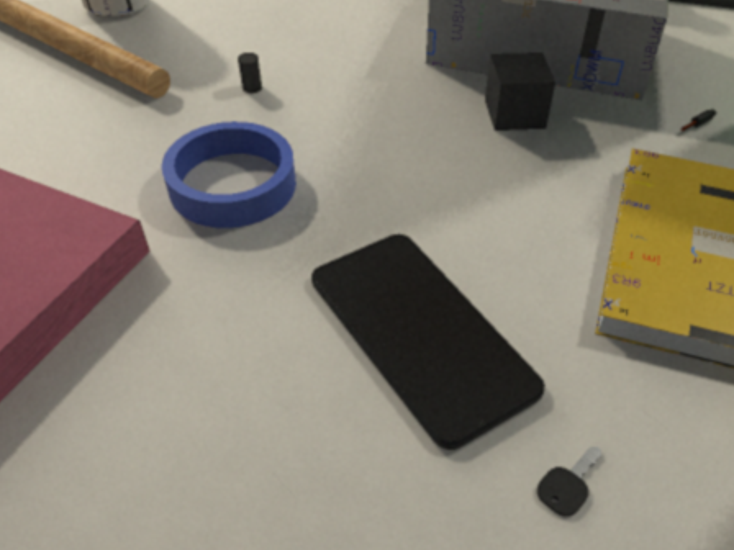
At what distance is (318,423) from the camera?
0.422 metres

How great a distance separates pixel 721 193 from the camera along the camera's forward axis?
1.724 ft

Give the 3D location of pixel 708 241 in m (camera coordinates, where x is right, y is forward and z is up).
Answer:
(0.232, 0.492, 0.023)

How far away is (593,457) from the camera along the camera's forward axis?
400mm

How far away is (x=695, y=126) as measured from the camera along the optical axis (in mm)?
612

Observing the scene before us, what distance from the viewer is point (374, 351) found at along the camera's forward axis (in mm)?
446

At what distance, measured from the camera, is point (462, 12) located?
634 mm

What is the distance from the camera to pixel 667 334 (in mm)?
444

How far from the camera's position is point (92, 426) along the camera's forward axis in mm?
424

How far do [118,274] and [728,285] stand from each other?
39.3cm

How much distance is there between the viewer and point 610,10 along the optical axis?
1.950ft

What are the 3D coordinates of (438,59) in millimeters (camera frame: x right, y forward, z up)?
(65, 672, 193)

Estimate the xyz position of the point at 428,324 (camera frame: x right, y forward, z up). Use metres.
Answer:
(0.038, 0.459, -0.031)
